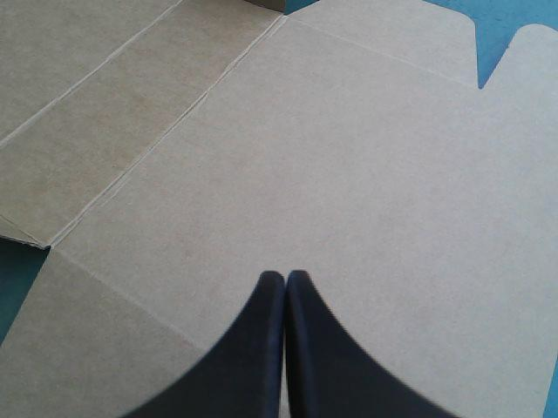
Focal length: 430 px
Has the bare board located at <349, 156> got more than 15 centimetres of space between it and the camera?
1. No
2. Yes
2.

how far between the point at <62, 181> and the bare board located at <349, 156>
1. 20 centimetres
2. 9 centimetres
3. 4 centimetres
1.

Can you tell how far the point at <124, 355> is from the camera?
1. 2 centimetres
2. 11 centimetres
3. 5 centimetres
4. 23 centimetres
4.

Tell me how far it is between the point at <304, 142> and the point at <166, 300>.
1. 10 centimetres
2. 15 centimetres
3. 33 centimetres
4. 22 centimetres
2.

What's the depth of the point at <532, 23> in this frame?
1. 70 centimetres
2. 23 centimetres
3. 124 centimetres
4. 40 centimetres
4.

